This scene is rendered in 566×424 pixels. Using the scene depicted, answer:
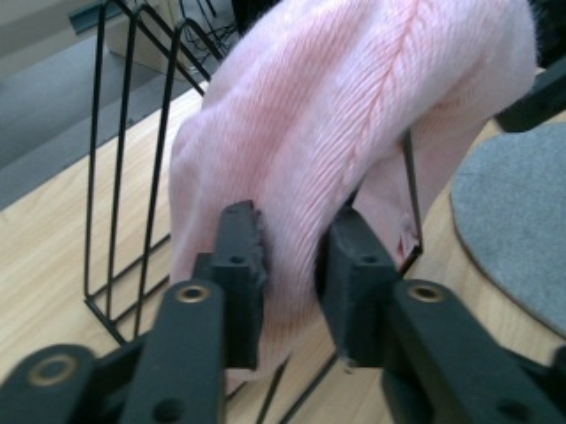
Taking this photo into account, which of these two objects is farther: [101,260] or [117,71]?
[117,71]

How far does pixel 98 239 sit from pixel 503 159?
348 mm

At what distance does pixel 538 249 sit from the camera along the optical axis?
284 millimetres

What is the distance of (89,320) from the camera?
10.13 inches

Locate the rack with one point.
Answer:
(130,159)

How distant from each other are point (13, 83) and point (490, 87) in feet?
6.848

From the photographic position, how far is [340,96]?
9.2 cm

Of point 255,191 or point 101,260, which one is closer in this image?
point 255,191

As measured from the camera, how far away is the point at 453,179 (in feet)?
1.084

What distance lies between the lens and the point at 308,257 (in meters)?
0.092

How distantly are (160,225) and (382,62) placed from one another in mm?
259

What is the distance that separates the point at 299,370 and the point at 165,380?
0.655 ft

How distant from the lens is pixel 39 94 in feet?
5.173

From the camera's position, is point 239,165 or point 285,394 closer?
point 239,165

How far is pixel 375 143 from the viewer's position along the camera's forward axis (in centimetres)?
9.1

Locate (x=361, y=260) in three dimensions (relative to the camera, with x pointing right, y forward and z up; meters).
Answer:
(0.016, 0.079, -0.010)

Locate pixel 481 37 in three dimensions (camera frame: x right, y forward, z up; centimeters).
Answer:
(4.6, 9.3, 4.1)

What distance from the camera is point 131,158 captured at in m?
0.373

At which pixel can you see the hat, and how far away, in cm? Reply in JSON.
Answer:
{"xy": [342, 124], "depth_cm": 9.0}
